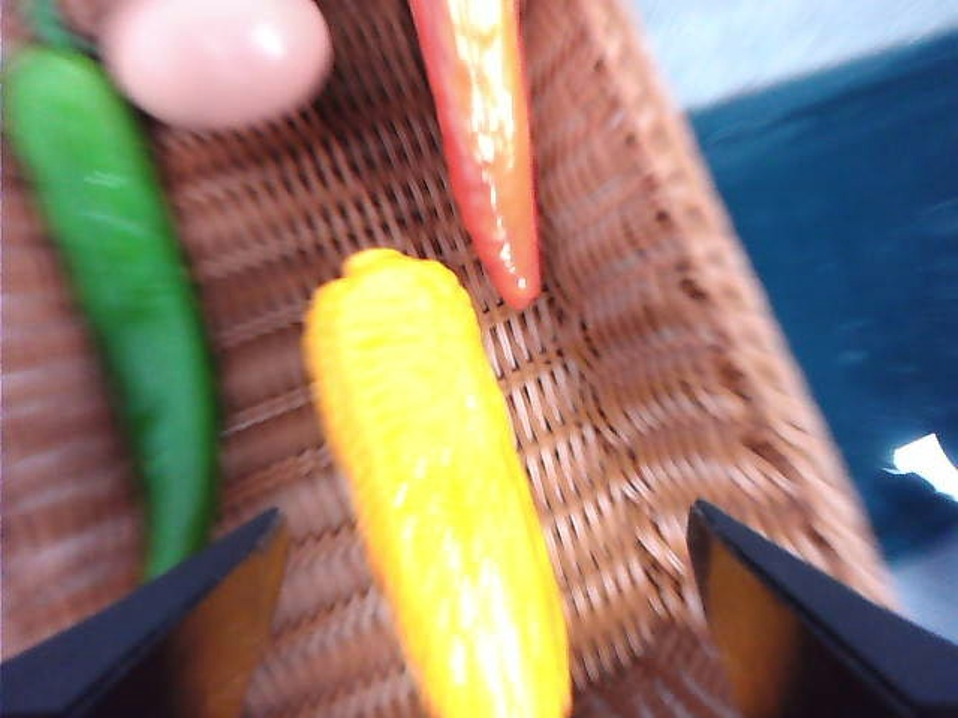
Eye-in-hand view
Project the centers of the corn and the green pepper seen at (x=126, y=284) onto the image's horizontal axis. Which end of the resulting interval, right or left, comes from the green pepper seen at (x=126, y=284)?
left

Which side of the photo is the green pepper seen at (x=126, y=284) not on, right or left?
right

